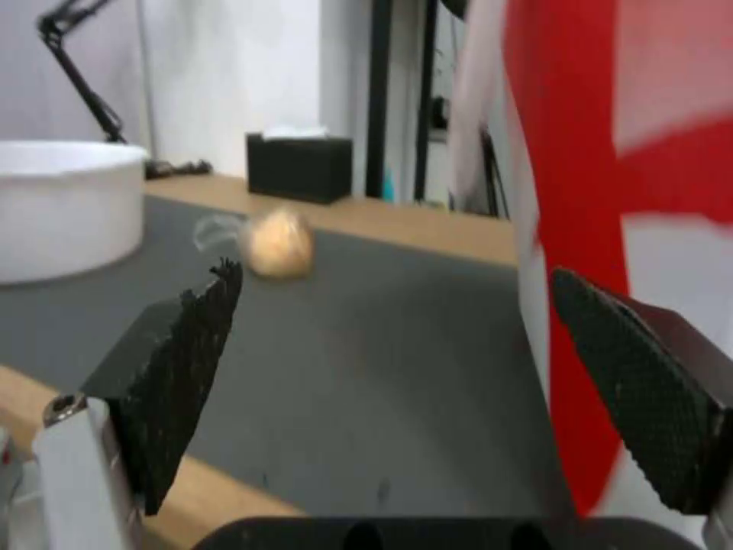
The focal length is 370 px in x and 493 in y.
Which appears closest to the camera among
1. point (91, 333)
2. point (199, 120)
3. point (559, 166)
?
point (559, 166)

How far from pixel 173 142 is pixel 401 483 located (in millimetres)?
1047

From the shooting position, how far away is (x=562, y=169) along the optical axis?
179 mm

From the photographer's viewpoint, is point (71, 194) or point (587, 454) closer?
point (587, 454)

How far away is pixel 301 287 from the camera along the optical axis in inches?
16.70

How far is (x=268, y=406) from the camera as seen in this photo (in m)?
0.267

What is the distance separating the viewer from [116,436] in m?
0.071

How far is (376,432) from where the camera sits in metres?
0.251

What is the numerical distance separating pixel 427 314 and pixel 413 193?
1.232m

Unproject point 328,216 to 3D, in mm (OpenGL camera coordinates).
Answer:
(-69, 80, -692)

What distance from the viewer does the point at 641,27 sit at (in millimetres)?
138

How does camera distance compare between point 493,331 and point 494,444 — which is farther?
point 493,331

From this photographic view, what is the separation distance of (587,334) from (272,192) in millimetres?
754

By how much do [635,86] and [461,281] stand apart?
0.318m

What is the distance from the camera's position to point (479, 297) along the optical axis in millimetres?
419

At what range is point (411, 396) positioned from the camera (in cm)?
28.0

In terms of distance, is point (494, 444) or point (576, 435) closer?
point (576, 435)

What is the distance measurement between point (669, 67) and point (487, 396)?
0.648 ft

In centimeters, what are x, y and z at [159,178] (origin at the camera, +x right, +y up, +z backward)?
(-49.8, 17.4, -89.8)

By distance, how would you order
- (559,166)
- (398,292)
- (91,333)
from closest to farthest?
1. (559,166)
2. (91,333)
3. (398,292)

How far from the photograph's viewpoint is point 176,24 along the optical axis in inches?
37.24

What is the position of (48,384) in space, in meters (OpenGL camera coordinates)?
(-0.236, -0.062, -0.276)

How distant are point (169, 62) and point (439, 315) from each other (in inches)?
37.61
